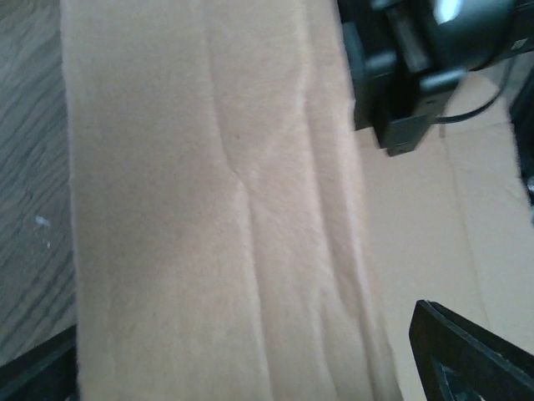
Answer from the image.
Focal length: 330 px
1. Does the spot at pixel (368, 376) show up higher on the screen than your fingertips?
no
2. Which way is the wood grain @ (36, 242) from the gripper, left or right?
left
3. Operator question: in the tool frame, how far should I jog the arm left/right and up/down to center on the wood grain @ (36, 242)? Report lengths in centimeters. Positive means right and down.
-17, 5
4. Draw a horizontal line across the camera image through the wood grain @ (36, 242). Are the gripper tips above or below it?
below
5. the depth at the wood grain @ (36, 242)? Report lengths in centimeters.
23
